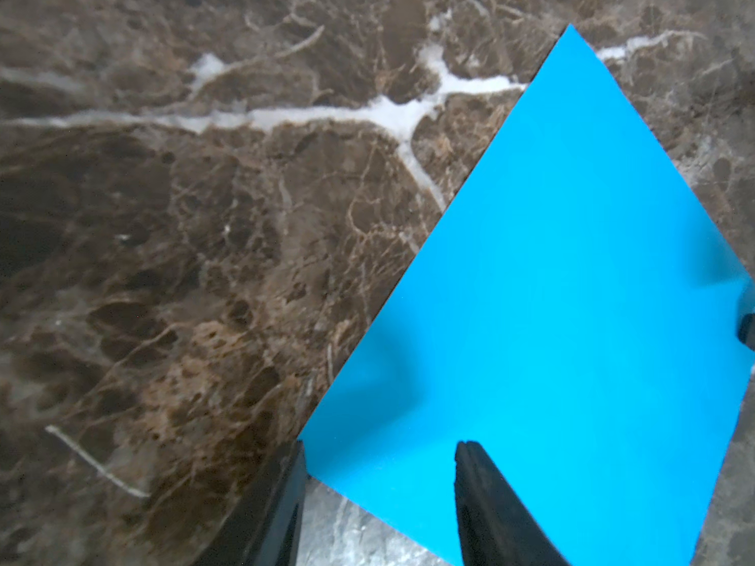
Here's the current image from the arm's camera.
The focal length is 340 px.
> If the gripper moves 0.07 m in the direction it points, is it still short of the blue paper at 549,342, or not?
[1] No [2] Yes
[1]
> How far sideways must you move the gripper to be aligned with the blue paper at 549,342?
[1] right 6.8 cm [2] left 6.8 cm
[1]
